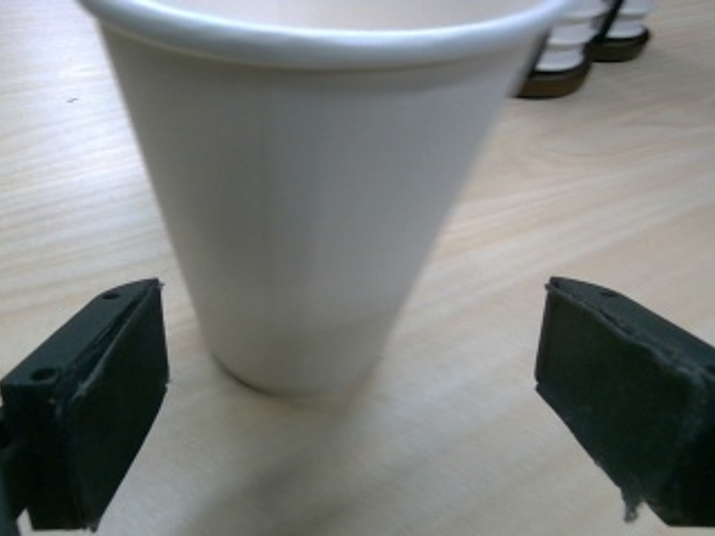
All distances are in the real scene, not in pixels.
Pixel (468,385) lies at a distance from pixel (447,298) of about 0.035 m.
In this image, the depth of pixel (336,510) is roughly 0.121 m.
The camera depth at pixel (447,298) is 0.177 m.
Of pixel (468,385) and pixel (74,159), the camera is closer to pixel (468,385).
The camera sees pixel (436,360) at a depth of 0.158 m.
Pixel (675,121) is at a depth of 0.307 m.
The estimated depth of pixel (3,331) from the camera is 0.138 m.
